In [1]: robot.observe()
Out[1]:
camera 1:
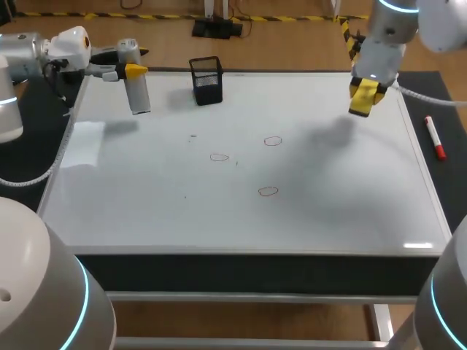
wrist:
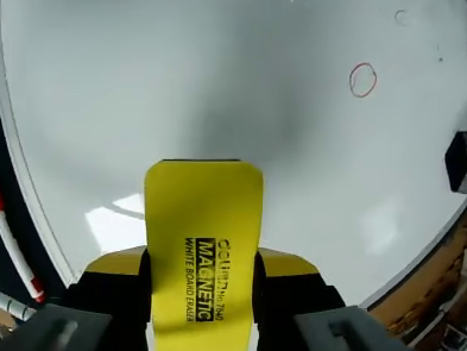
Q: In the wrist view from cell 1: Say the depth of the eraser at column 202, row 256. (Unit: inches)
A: 3.7 inches
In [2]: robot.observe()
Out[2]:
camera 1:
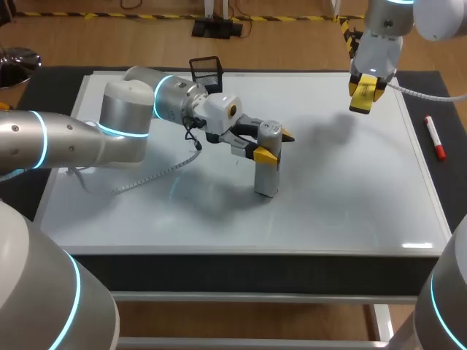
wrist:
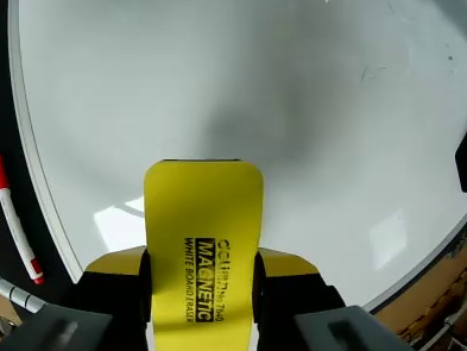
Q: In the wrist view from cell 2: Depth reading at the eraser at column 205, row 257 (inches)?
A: 3.9 inches
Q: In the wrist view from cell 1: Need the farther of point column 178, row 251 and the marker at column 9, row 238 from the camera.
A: the marker at column 9, row 238
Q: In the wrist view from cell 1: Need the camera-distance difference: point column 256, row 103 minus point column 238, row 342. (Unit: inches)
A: 4.2 inches
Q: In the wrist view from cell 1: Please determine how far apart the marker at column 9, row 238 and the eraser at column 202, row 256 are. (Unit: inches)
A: 9.0 inches
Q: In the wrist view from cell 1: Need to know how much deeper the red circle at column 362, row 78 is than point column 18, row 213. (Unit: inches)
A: 1.8 inches
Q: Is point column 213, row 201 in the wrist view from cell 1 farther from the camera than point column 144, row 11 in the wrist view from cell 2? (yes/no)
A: no
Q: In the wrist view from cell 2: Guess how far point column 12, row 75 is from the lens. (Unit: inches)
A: 6.6 inches
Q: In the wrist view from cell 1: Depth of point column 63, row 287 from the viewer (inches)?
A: 7.8 inches
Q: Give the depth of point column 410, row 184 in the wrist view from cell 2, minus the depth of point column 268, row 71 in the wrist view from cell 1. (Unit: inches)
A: 1.4 inches
